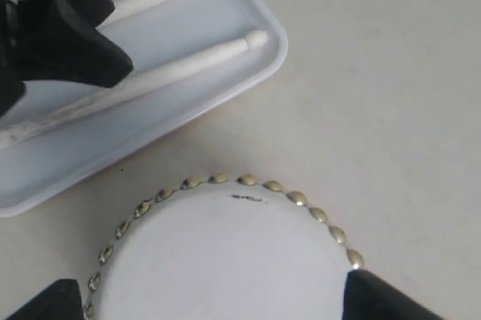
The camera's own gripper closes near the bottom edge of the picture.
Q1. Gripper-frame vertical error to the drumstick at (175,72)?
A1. 4.3cm up.

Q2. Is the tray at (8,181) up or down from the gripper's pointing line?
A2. Down.

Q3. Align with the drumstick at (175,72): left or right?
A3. Left.

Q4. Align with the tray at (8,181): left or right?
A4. Left.

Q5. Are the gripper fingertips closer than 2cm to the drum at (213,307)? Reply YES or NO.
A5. NO

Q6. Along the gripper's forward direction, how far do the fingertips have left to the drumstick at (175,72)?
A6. 24.1cm forward.

